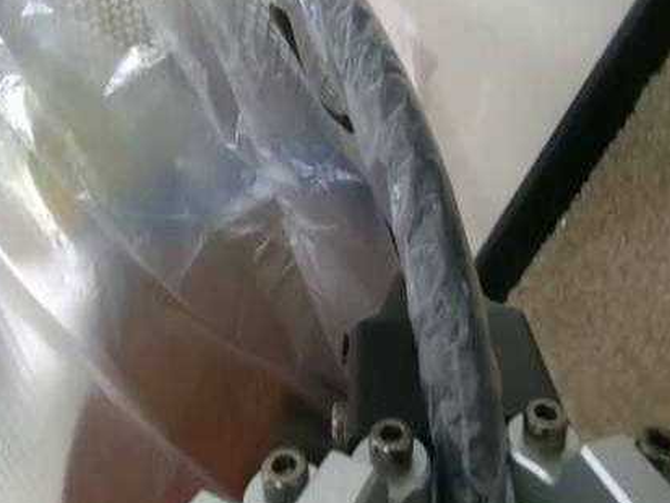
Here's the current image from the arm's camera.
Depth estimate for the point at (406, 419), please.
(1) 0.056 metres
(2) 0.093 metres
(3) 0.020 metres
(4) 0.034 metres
(2)
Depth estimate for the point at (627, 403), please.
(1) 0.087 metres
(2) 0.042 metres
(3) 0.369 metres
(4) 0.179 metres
(3)
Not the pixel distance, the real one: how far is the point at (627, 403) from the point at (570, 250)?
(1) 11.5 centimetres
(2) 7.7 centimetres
(1)
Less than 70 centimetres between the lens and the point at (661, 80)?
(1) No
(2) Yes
(2)
